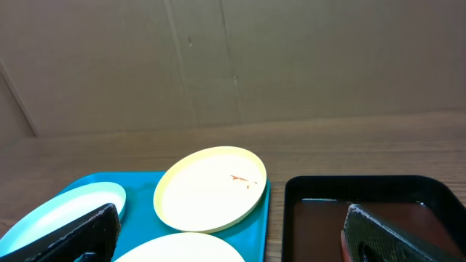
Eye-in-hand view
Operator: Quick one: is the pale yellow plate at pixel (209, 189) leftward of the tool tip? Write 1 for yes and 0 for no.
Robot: 1
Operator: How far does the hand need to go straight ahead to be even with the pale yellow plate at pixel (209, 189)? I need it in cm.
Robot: 24.6 cm.
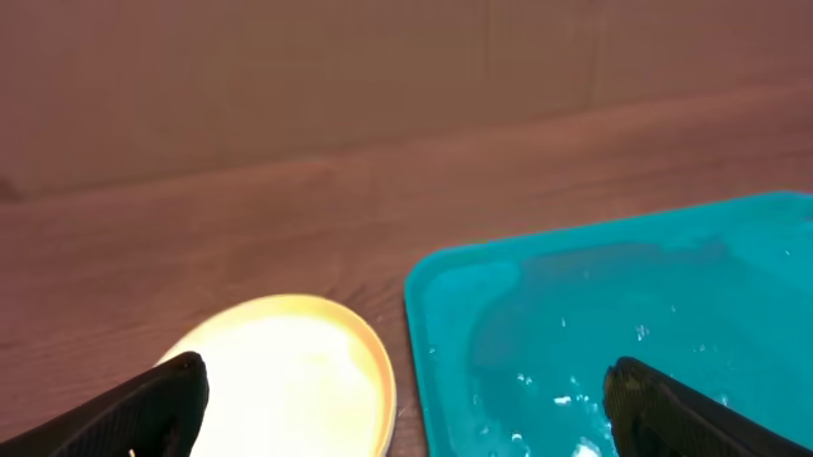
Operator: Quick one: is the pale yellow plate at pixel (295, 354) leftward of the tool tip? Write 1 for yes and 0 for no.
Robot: 1
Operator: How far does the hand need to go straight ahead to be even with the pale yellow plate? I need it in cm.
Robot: 18.1 cm.
